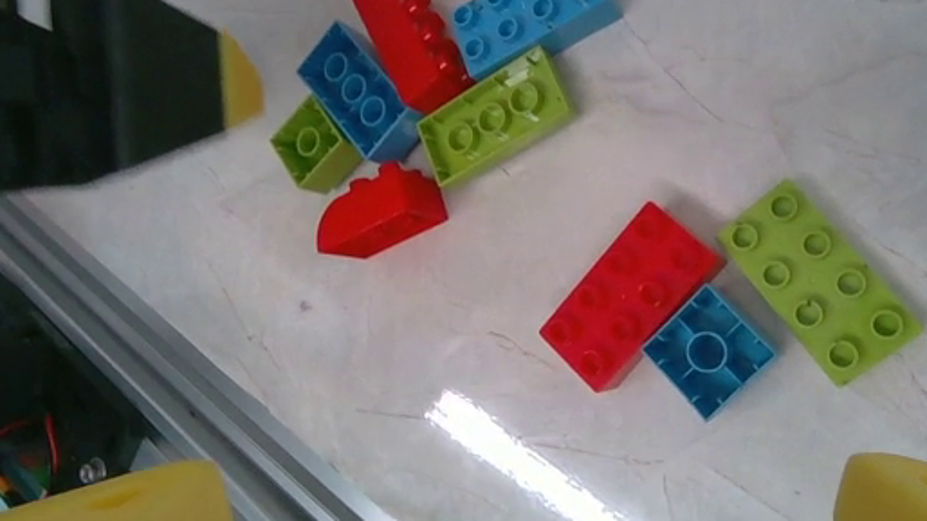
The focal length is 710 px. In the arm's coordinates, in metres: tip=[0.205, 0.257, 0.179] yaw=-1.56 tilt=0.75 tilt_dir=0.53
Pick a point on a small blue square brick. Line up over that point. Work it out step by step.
Small blue square brick: pixel (704, 350)
Spot straight below the gripper: (726, 411)
Gap right in the picture ≈ -0.007 m
Gap up in the picture ≈ 0.020 m
Picture right, in the arm's axes = (cos(yaw), sin(yaw)) = (cos(-1.56), sin(-1.56)) = (0.011, -1.000)
Picture up, in the arm's axes = (-sin(yaw), cos(yaw)) = (1.000, 0.011)
Move = gap right · picture right + gap up · picture up = -0.007 · (0.011, -1.000) + 0.020 · (1.000, 0.011) = (0.020, 0.007) m
New position = tip + move = (0.205, 0.257) + (0.020, 0.007) = (0.225, 0.264) m
Length of the move = √(0.020² + 0.007²) = 0.021 m
Lined up already (within 0.02 m)? 0.021 ≥ 0.02, so no
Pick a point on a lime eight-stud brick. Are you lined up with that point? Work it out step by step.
Lime eight-stud brick: pixel (837, 305)
Spot straight below the gripper: (726, 411)
Gap right in the picture ≈ 0.035 m
Gap up in the picture ≈ 0.034 m
Picture right, in the arm's axes = (cos(yaw), sin(yaw)) = (cos(-1.56), sin(-1.56)) = (0.011, -1.000)
Picture up, in the arm's axes = (-sin(yaw), cos(yaw)) = (1.000, 0.011)
Move = gap right · picture right + gap up · picture up = 0.035 · (0.011, -1.000) + 0.034 · (1.000, 0.011) = (0.034, -0.035) m
New position = tip + move = (0.205, 0.257) + (0.034, -0.035) = (0.239, 0.222) m
Length of the move = √(0.034² + (-0.035)²) = 0.049 m
Lined up (within 0.02 m)? 0.049 ≥ 0.02, so no
